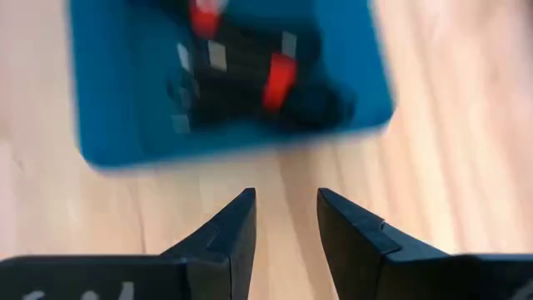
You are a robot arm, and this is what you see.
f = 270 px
At what distance from the camera does the blue tray located at (x=127, y=36) appear?
A) 21.7 cm B) 12.4 cm C) 37.9 cm
Answer: A
sideways offset the blue tray located at (x=127, y=36) vs gripper
A) 12.2 cm to the right B) 12.2 cm to the left
Answer: B
Which one, up or down in the camera frame, makes the tool point straight at the blue tray located at (x=127, y=36)?
A) up B) down
Answer: A
